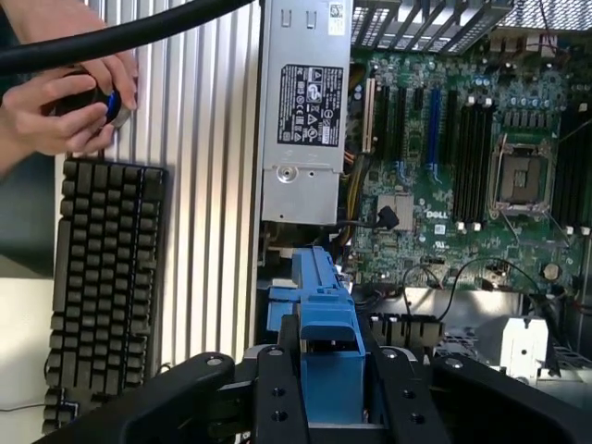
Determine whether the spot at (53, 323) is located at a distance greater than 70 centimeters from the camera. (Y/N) N
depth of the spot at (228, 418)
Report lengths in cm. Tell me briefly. The spot at (228, 418) sits 10 centimeters from the camera.
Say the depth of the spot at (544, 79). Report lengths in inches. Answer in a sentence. From the viewpoint of this photo, the spot at (544, 79) is 17 inches away.
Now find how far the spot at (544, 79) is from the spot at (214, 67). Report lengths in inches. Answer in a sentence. The direct distance between the spot at (214, 67) and the spot at (544, 79) works out to 16 inches.
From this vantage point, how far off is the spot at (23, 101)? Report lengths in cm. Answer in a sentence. The camera sees the spot at (23, 101) at a depth of 39 centimeters.
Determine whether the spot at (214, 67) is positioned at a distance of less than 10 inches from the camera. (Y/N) N
